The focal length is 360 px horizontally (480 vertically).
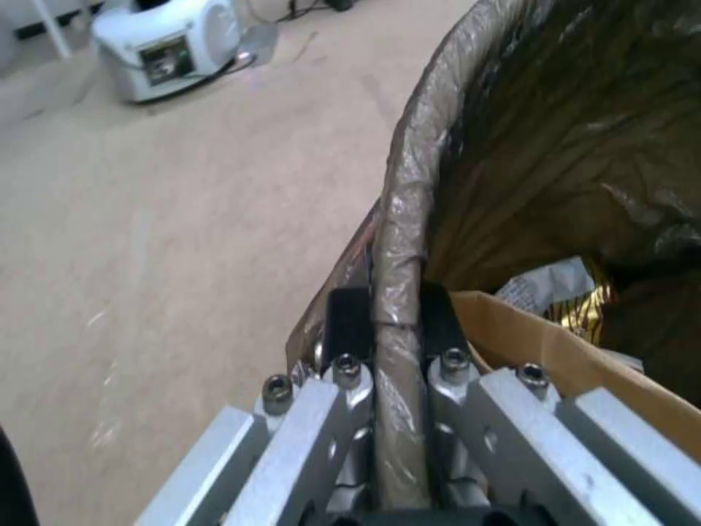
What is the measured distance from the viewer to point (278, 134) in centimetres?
105.6

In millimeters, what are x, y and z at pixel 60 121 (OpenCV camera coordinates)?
(-1075, -403, 1325)

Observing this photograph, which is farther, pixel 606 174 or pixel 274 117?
pixel 274 117

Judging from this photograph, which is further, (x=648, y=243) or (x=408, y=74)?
(x=408, y=74)

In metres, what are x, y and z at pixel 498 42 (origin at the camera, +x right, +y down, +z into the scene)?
(0.059, -0.066, 0.140)

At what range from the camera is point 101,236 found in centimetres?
90.3

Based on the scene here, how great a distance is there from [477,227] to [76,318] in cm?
85.4

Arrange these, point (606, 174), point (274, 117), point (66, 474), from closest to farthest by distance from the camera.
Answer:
point (606, 174)
point (66, 474)
point (274, 117)

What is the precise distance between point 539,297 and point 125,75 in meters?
1.41

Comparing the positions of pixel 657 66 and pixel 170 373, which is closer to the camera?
pixel 657 66

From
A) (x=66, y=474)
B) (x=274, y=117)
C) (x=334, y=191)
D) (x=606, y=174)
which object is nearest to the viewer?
(x=606, y=174)

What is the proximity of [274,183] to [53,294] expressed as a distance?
536 millimetres

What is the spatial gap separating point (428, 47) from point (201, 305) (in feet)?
3.23

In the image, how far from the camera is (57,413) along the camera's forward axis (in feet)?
2.07

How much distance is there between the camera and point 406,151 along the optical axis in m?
0.13

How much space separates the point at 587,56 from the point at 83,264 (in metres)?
1.02

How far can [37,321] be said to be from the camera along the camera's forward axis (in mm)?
765

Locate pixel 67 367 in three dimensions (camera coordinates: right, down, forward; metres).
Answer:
(-0.542, 0.149, 0.684)

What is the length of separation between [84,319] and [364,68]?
967mm

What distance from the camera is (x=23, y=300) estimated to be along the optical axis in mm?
807

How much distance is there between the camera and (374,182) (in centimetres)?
86.6

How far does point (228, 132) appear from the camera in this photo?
3.618ft

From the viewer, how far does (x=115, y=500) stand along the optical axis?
1.752ft
